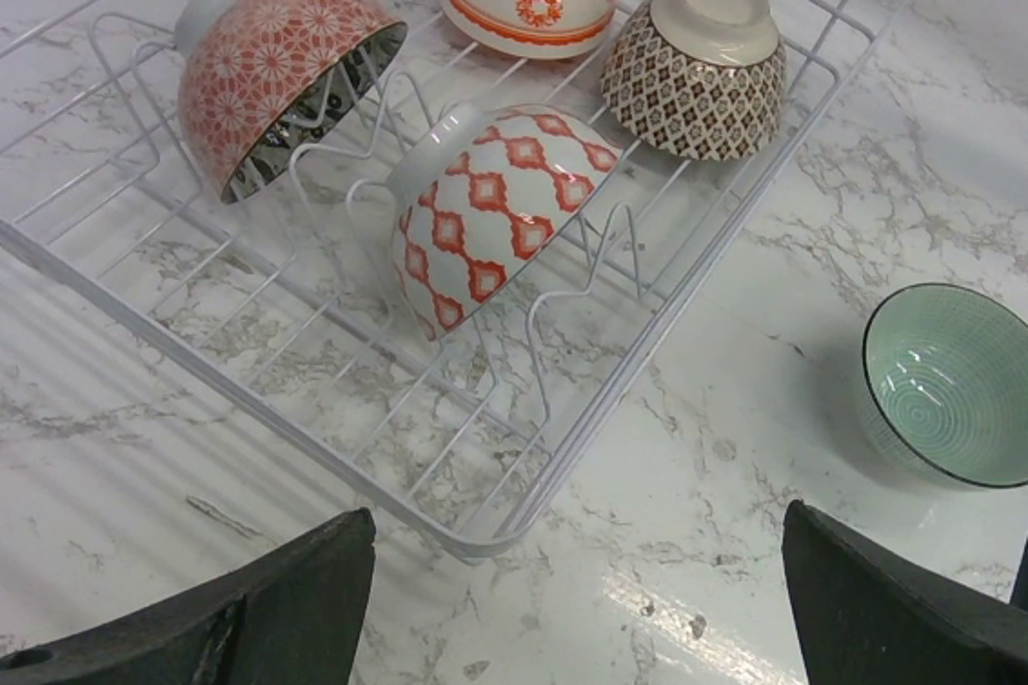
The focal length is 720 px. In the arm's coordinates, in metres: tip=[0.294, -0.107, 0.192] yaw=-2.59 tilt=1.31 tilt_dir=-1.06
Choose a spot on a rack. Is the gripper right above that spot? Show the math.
Rack: pixel (266, 293)
Spot straight below the gripper: (528, 651)
Error right in the picture ≈ -0.139 m
Error up in the picture ≈ 0.173 m
Picture right, in the arm's axes = (cos(yaw), sin(yaw)) = (cos(-2.59), sin(-2.59)) = (-0.852, -0.524)
Picture up, in the arm's axes = (-sin(yaw), cos(yaw)) = (0.524, -0.852)
Move = error right × picture right + error up × picture up = -0.139 × (-0.852, -0.524) + 0.173 × (0.524, -0.852) = (0.209, -0.075) m
Target = tip + move = (0.294, -0.107) + (0.209, -0.075) = (0.503, -0.182) m
Distance to move = √(0.209² + (-0.075)²) = 0.222 m
Lined up (within 0.02 m)? 0.222 ≥ 0.02, so no
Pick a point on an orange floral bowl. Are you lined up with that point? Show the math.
Orange floral bowl: pixel (520, 26)
Spot straight below the gripper: (528, 651)
Error right in the picture ≈ -0.016 m
Error up in the picture ≈ 0.349 m
Picture right, in the arm's axes = (cos(yaw), sin(yaw)) = (cos(-2.59), sin(-2.59)) = (-0.852, -0.524)
Picture up, in the arm's axes = (-sin(yaw), cos(yaw)) = (0.524, -0.852)
Move = error right × picture right + error up × picture up = -0.016 × (-0.852, -0.524) + 0.349 × (0.524, -0.852) = (0.197, -0.289) m
Target = tip + move = (0.294, -0.107) + (0.197, -0.289) = (0.491, -0.396) m
Distance to move = √(0.197² + (-0.289)²) = 0.350 m
Lined up (within 0.02 m)? 0.350 ≥ 0.02, so no
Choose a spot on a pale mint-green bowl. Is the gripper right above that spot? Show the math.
Pale mint-green bowl: pixel (963, 397)
Spot straight below the gripper: (528, 651)
Error right in the picture ≈ 0.235 m
Error up in the picture ≈ 0.135 m
Picture right, in the arm's axes = (cos(yaw), sin(yaw)) = (cos(-2.59), sin(-2.59)) = (-0.852, -0.524)
Picture up, in the arm's axes = (-sin(yaw), cos(yaw)) = (0.524, -0.852)
Move = error right × picture right + error up × picture up = 0.235 × (-0.852, -0.524) + 0.135 × (0.524, -0.852) = (-0.129, -0.238) m
Target = tip + move = (0.294, -0.107) + (-0.129, -0.238) = (0.165, -0.345) m
Distance to move = √((-0.129)² + (-0.238)²) = 0.271 m
Lined up (within 0.02 m)? 0.271 ≥ 0.02, so no
